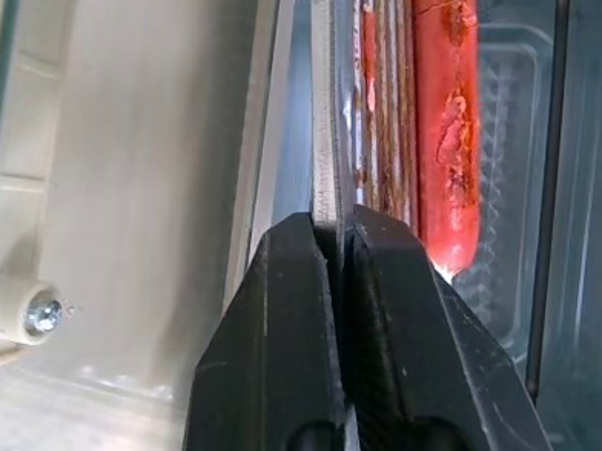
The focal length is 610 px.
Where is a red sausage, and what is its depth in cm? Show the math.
Location: (444, 0)
Edge pixels: (417, 97), (477, 95)
Size in pixels = sqrt((477 - 417)**2 + (97 - 95)**2) = 60 px
Actual size ~ 1.4 cm
Distance = focal length * actual size / size in pixels = 610 * 1.4 / 60 = 14.2 cm
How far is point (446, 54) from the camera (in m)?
0.142
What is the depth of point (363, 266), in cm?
7.3
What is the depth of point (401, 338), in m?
0.063
